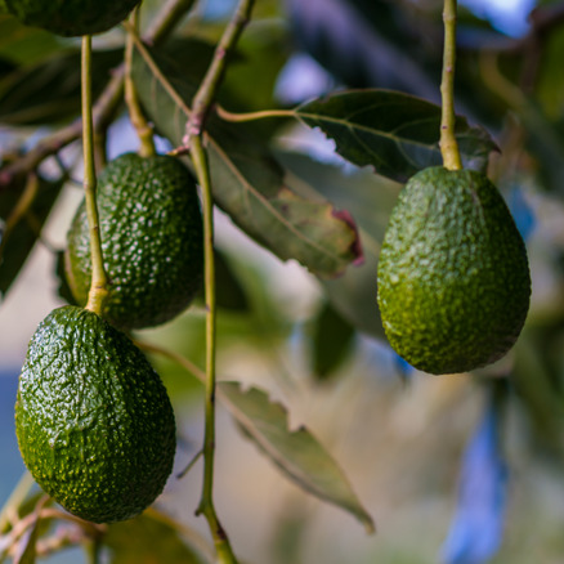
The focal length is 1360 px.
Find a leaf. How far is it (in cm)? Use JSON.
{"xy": [251, 180], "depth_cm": 71.3}
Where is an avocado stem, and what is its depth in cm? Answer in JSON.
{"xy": [89, 184], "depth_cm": 58.8}
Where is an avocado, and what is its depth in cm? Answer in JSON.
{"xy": [93, 419], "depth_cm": 57.3}
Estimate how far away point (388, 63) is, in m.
0.90
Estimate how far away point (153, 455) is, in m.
0.58
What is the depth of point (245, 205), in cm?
71.2
